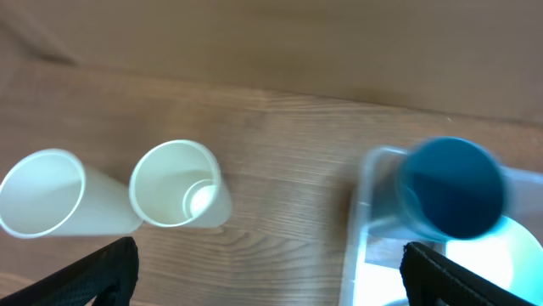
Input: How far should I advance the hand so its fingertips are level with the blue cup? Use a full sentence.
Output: The axial distance from the jaws to the blue cup is 183 mm.
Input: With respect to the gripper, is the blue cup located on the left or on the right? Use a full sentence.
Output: From the hand's current position, the blue cup is to the right.
